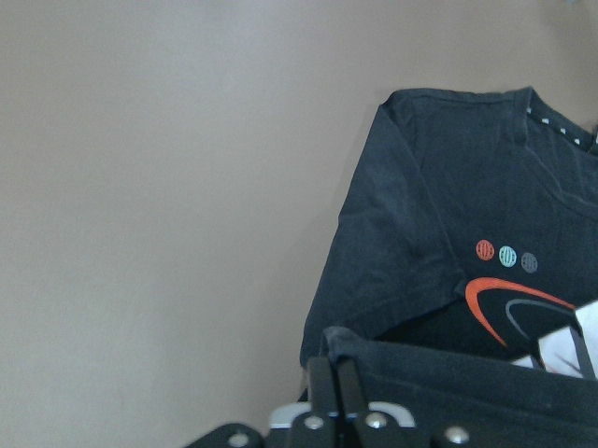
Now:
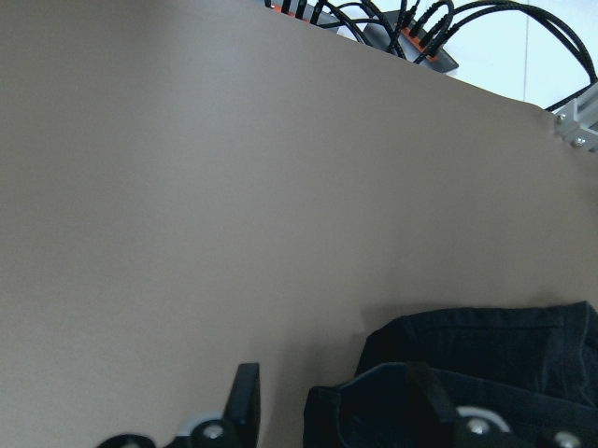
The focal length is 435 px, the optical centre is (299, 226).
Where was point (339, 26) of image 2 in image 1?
out of view
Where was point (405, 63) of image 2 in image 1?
out of view
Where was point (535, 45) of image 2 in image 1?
out of view
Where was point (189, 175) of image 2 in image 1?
out of view
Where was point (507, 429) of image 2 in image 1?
on the gripper
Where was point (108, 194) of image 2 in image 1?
out of view
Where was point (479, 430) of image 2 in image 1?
on the gripper
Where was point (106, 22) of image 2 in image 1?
out of view
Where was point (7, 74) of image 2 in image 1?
out of view
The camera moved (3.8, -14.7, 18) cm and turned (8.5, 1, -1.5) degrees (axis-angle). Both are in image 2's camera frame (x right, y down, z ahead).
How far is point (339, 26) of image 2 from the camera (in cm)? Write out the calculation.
Same point in image 1: out of view, so can't triangulate
Estimated depth ≈ 42.3 cm
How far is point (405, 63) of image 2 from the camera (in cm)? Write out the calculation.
Same point in image 1: out of view, so can't triangulate
Estimated depth ≈ 37.0 cm
